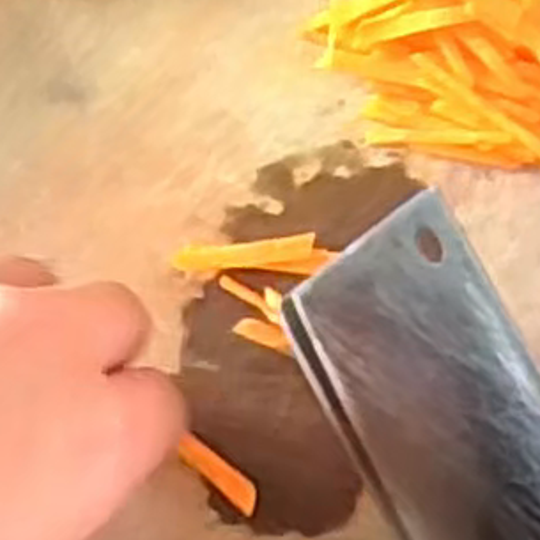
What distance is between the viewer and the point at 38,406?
204mm

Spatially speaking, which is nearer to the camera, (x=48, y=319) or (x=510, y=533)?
(x=48, y=319)

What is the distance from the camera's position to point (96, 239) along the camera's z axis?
0.333 meters

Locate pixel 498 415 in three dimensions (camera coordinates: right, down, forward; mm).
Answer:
(48, 30, 252)

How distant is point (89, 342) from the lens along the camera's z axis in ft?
0.768

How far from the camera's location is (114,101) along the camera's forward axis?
34.4 cm

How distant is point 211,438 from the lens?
32.1 centimetres

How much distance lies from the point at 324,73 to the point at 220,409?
4.01 inches

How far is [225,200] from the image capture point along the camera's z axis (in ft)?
1.109

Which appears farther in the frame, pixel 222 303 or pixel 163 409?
pixel 222 303

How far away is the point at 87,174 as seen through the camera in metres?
0.338

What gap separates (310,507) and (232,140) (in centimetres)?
10.5

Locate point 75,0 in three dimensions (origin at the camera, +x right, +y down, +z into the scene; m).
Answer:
(-0.058, -0.080, 0.350)

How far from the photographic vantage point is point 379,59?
1.120 ft

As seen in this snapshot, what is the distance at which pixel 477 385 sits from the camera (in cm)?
25.5

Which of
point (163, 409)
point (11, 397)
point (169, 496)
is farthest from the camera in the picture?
point (169, 496)

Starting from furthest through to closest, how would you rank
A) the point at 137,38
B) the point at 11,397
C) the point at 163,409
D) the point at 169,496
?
the point at 137,38 > the point at 169,496 > the point at 163,409 > the point at 11,397

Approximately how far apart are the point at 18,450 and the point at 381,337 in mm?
103

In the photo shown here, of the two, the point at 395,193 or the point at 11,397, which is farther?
the point at 395,193

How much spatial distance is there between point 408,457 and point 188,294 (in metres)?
0.080

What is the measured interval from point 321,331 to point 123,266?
0.066 m

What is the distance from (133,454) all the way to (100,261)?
0.112 meters

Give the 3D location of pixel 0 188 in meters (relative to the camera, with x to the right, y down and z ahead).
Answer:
(-0.076, -0.023, 0.335)
